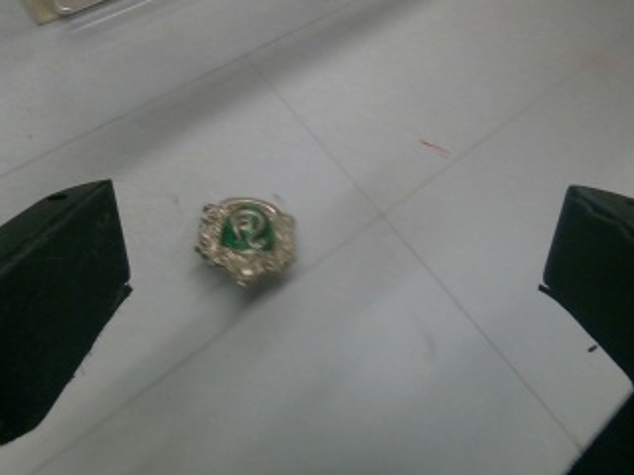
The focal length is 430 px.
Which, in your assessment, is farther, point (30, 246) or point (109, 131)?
point (109, 131)

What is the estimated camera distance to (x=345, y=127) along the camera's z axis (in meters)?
0.181

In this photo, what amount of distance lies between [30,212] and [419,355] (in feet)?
0.413

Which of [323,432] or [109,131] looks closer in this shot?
[323,432]

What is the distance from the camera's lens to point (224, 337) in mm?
143

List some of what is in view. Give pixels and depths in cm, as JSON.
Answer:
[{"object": "badge", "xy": [246, 240], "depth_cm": 14.5}]

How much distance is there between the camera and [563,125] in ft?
0.665

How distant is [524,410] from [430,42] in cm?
16.5

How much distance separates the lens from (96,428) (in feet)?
0.417

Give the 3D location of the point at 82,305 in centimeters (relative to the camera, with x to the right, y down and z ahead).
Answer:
(-4.0, 1.2, 7.2)

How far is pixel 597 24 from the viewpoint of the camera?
0.231 meters

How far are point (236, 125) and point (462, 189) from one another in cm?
9.7

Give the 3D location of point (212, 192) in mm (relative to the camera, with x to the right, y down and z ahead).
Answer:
(-39, -17, 161)

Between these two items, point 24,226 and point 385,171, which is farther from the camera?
point 385,171

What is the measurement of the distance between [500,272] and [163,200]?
132mm

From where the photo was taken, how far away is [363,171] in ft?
0.575

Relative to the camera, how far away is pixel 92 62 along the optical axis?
17.2 centimetres

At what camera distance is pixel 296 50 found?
0.191 m
